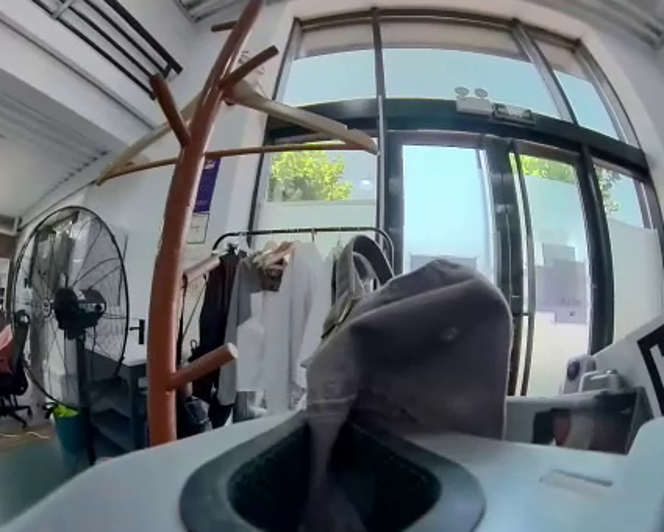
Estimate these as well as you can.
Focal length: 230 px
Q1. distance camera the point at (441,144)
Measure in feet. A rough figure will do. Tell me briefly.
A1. Somewhere near 5 feet.

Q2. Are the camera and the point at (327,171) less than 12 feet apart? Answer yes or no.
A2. Yes.

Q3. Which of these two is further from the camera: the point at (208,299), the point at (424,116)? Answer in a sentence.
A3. It would be the point at (424,116).

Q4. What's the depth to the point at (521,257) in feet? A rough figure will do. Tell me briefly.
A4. 4 feet, roughly.

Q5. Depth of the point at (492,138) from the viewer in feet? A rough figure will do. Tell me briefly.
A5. 5 feet, roughly.

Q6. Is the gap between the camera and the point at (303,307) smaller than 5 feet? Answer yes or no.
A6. Yes.

